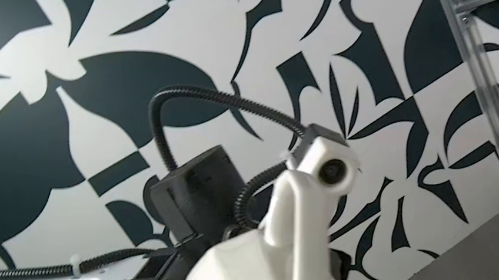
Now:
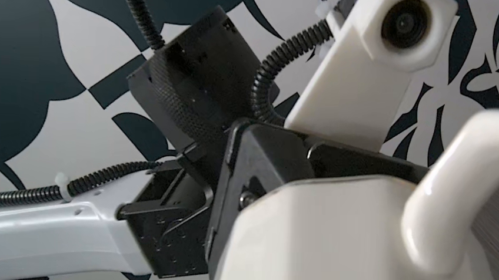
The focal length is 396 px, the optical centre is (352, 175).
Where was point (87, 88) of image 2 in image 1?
[86, 179]
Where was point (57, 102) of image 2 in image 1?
[59, 190]
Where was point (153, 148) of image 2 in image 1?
[137, 231]
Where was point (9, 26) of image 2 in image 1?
[27, 127]
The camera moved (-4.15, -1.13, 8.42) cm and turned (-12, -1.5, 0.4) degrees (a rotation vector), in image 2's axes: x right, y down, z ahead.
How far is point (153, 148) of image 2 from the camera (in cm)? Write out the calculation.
Match in image 1: (137, 231)
Lens distortion: small
Corrected for the turn = (137, 231) rotated by (12, 1.5, -0.4) degrees = (152, 149)
Parallax in x = 152 - 153 = -1 px, too small to triangulate
Depth ≈ 63.8 cm
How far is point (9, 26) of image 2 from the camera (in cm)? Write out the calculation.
Match in image 1: (27, 127)
Lens distortion: small, but non-square pixels can throw off triangulation
Depth ≈ 53.5 cm
